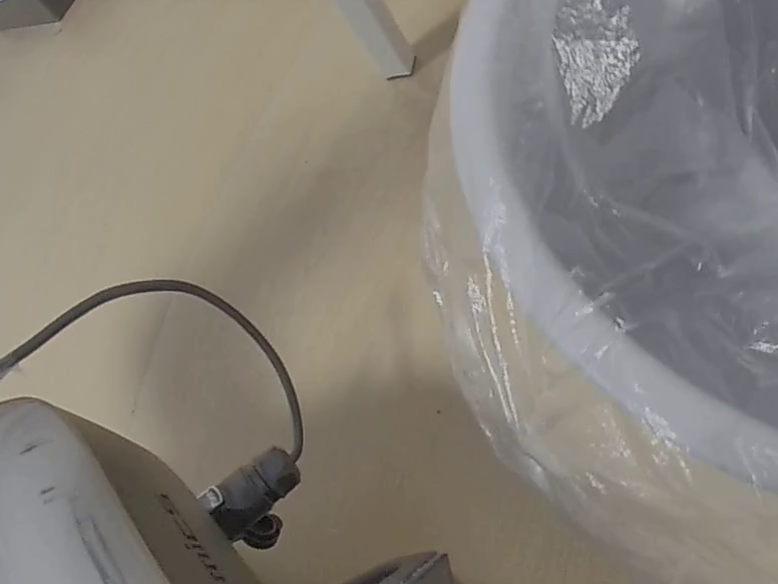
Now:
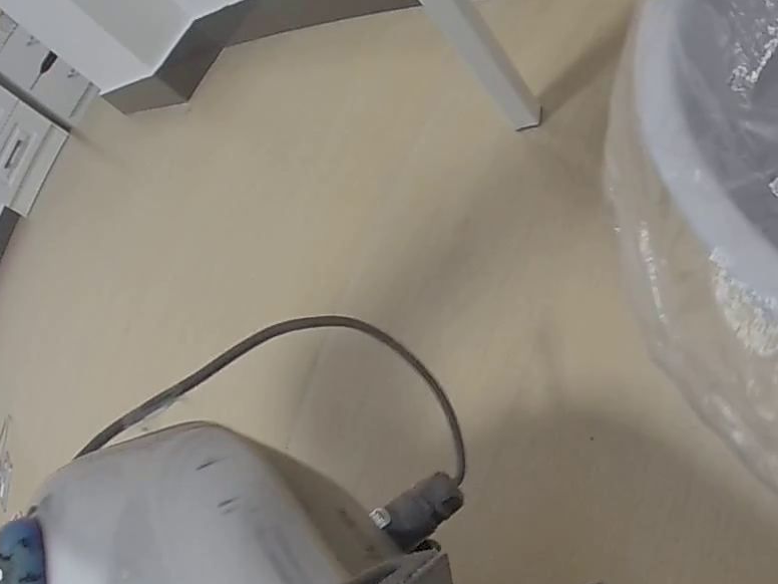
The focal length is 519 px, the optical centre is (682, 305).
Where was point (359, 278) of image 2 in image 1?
[209, 233]
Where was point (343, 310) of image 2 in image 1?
[184, 273]
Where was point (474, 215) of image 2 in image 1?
[333, 168]
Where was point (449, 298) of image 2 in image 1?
[301, 256]
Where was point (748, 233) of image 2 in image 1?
[532, 248]
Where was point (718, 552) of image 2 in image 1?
[560, 533]
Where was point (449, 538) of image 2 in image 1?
[294, 511]
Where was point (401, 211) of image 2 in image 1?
[259, 158]
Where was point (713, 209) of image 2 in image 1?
[500, 218]
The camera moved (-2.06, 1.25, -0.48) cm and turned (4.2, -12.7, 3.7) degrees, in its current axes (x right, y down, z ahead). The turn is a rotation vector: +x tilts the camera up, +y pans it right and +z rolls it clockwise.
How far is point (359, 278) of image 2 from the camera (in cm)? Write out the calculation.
Match in image 1: (209, 233)
Lens distortion: too large to triangulate
Depth by eye ≈ 45.1 cm
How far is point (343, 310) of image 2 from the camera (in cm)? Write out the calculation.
Match in image 1: (184, 273)
Lens distortion: too large to triangulate
Depth by eye ≈ 44.3 cm
